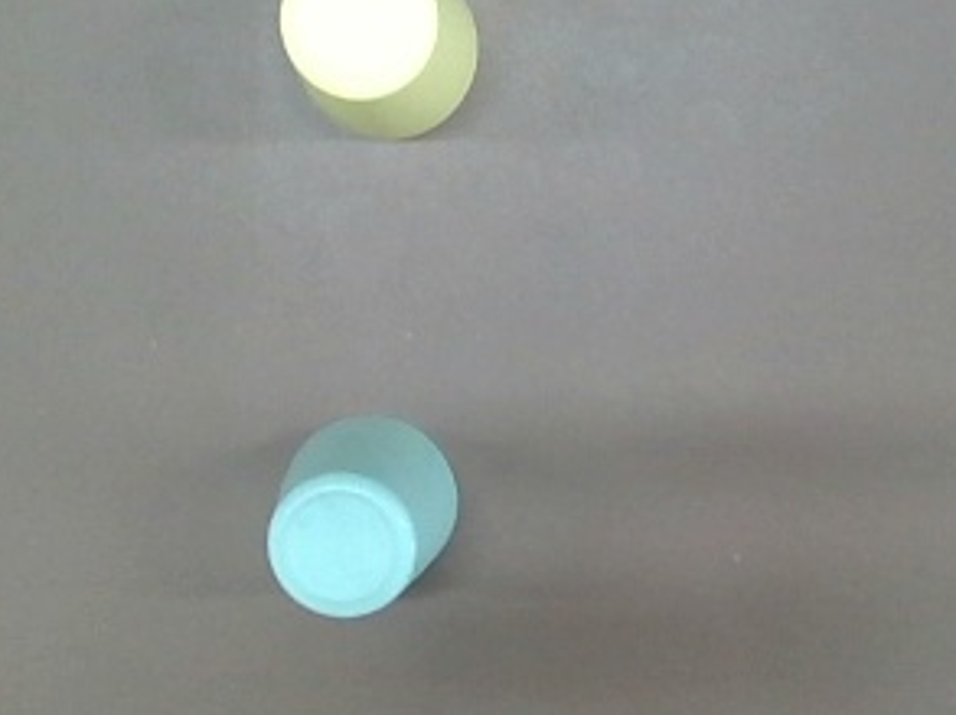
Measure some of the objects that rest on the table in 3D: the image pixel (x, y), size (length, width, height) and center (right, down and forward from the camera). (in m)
- light blue cup: [367, 504]; [0.067, 0.064, 0.082]; [-0.044, 0.059, 0.516] m

